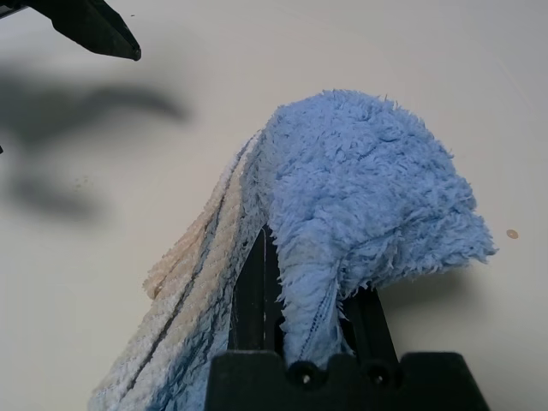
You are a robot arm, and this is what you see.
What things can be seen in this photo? fluffy cloth, black gripper, pale surface, dark object at top left
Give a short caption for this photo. Gripper holding a fluffy blue cloth
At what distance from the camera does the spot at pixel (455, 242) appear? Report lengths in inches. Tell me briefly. Looks like 3.6 inches.
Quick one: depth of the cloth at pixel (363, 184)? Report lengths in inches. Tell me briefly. Depth: 3.5 inches.
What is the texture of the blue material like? It is fluffy and shaggy, with short tufts of fibre.
